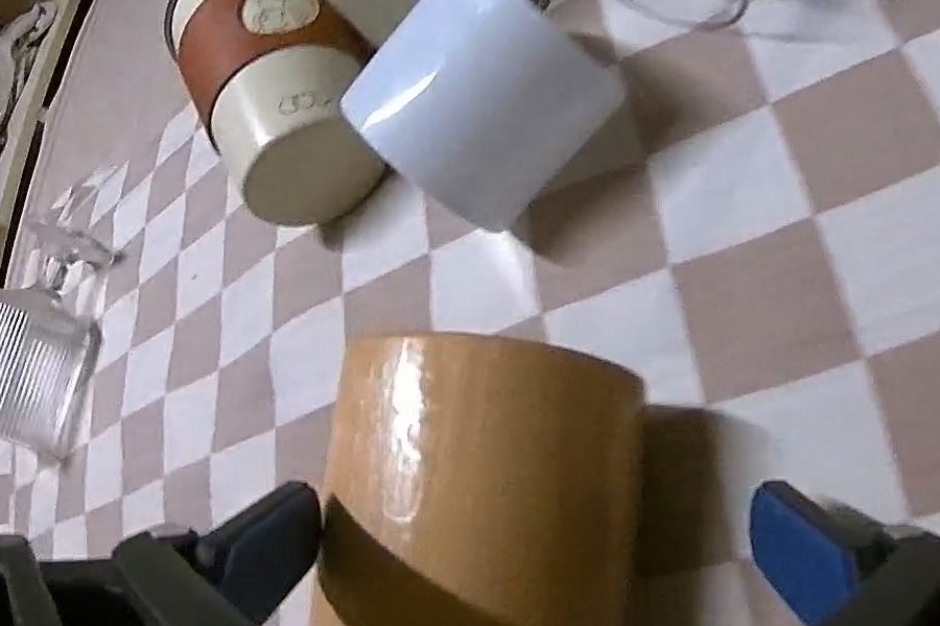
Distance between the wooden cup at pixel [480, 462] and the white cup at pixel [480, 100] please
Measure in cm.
~10 centimeters

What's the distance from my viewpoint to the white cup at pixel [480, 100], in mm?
Depth: 190 millimeters.

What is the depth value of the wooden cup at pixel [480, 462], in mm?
Roughly 128 millimeters from the viewpoint.

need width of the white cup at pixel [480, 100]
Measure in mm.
I'd say 59 millimeters.

